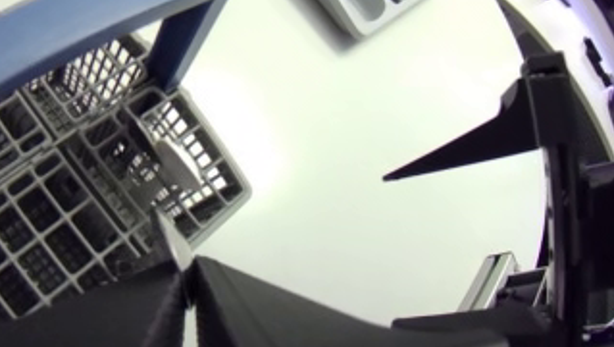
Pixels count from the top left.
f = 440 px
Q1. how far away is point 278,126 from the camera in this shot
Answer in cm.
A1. 38.4 cm

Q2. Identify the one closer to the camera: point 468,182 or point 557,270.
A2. point 557,270

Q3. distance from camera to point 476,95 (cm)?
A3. 60.8 cm

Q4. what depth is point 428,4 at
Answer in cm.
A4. 61.4 cm

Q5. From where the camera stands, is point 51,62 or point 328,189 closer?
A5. point 51,62

